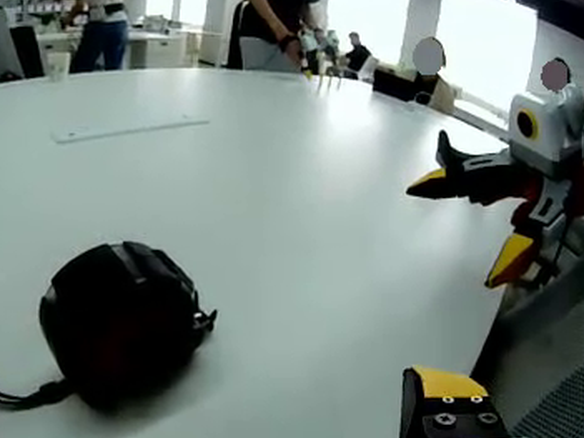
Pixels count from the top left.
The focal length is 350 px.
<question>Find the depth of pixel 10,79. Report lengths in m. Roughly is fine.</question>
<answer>0.92</answer>
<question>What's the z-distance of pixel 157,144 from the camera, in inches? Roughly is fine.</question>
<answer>20</answer>
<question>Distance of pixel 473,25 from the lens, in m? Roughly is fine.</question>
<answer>4.15</answer>
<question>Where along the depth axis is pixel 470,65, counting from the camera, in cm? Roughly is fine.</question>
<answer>441</answer>
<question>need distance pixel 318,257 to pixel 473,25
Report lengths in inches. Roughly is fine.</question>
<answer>216</answer>
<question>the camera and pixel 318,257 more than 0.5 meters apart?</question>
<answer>No.</answer>
